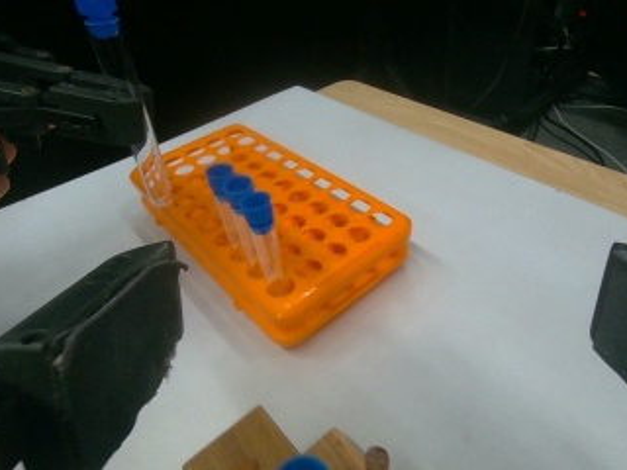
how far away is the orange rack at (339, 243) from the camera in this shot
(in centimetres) 29.2 centimetres
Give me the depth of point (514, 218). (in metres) 0.357 metres
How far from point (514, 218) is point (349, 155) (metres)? 0.187 metres
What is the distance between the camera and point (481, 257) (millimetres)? 329 millimetres
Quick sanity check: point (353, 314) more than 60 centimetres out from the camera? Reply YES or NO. NO
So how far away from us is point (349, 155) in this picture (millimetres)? 465 millimetres
